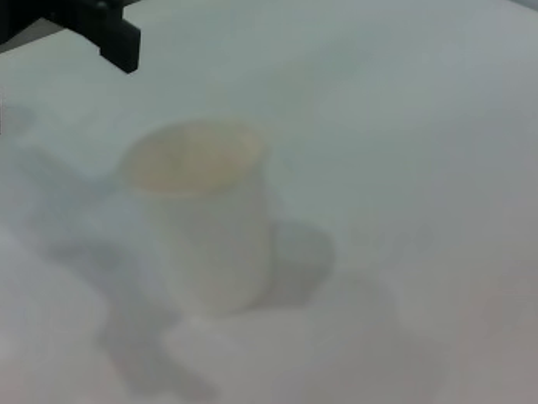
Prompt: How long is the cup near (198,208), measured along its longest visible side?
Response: 103 mm.

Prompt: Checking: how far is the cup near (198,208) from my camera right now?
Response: 440 mm.

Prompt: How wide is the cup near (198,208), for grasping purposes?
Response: 60 mm.

